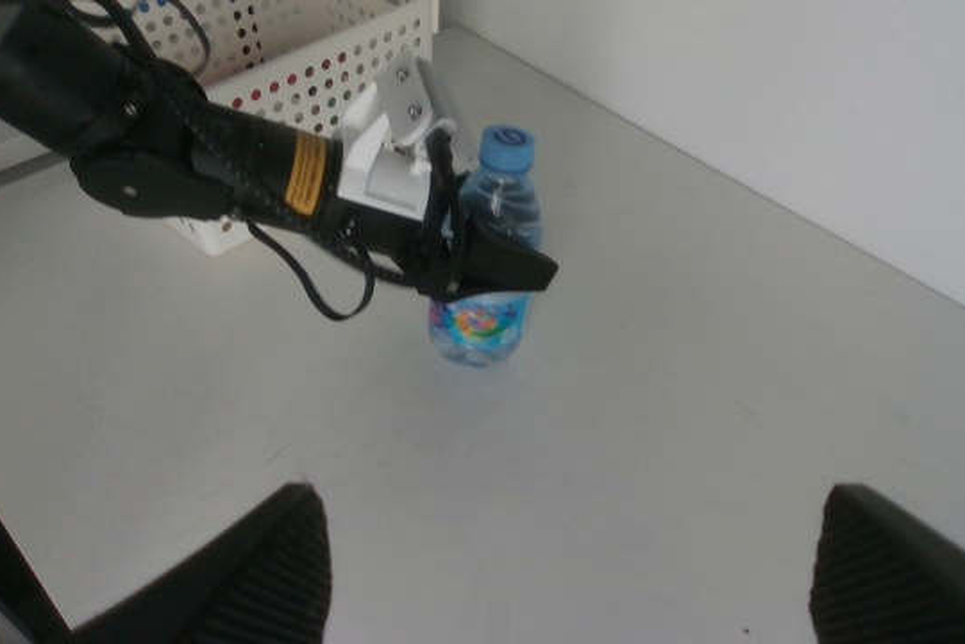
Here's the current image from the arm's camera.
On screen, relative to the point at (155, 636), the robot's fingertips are higher.
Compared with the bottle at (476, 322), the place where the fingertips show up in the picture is lower.
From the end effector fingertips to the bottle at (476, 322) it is 0.38 m.
